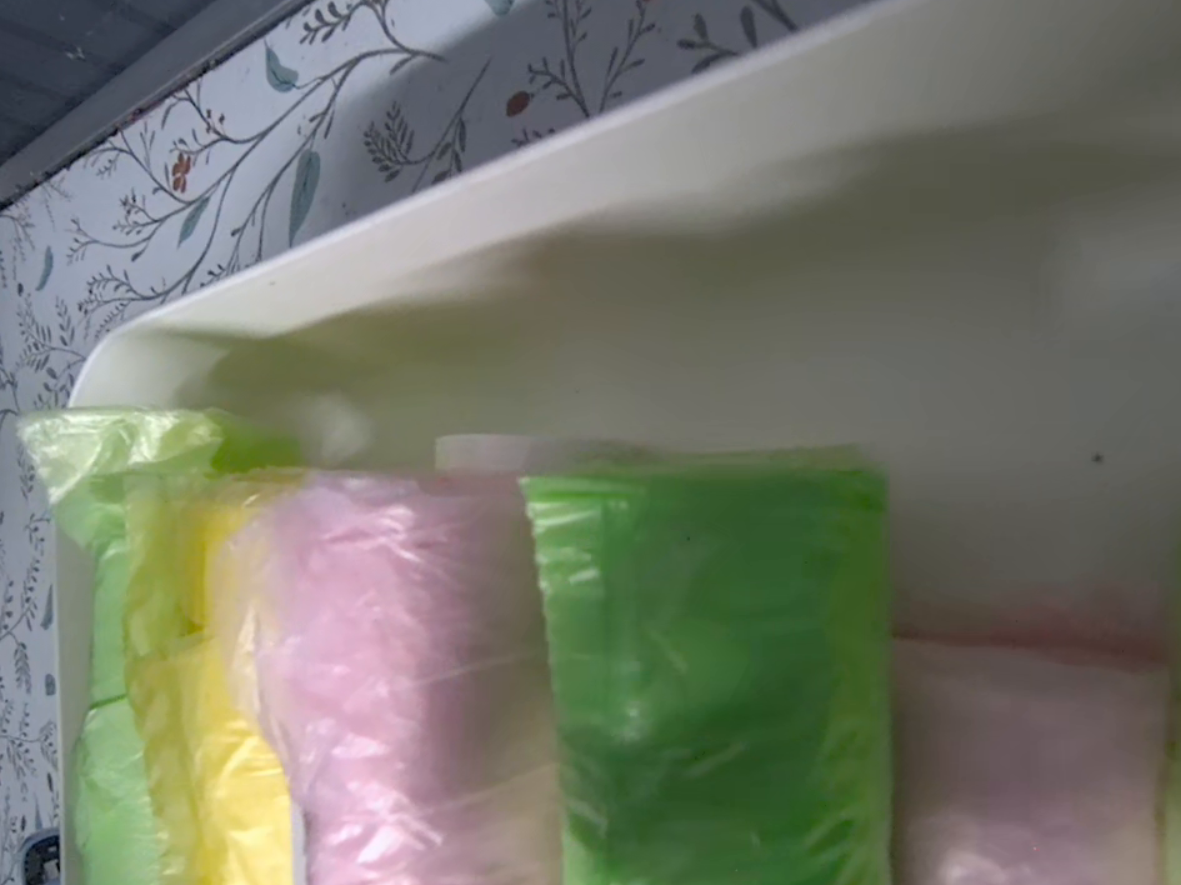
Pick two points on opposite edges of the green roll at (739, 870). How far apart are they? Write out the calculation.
Actual size ≈ 3.8 cm
Edge pixels: (564, 875), (889, 866)
Size in pixels = sqrt((889 - 564)^2 + (875 - 866)^2) = 325 px
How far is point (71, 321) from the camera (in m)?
0.422
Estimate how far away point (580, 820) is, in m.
0.100
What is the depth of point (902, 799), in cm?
11.5
